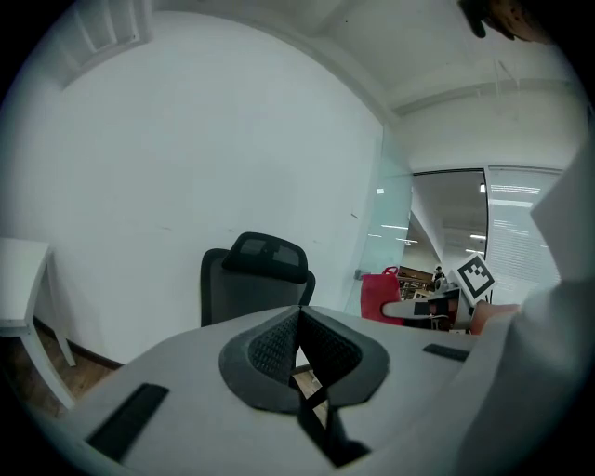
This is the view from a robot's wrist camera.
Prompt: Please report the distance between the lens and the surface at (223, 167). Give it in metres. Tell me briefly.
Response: The range from the camera to the surface at (223, 167) is 0.559 metres.

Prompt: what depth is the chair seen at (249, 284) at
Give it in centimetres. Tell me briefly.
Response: The distance from the camera to the chair seen at (249, 284) is 57.2 centimetres.

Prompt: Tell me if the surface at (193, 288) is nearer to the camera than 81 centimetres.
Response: Yep.

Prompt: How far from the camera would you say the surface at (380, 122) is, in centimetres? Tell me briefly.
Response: The surface at (380, 122) lies at roughly 114.9 centimetres from the camera.

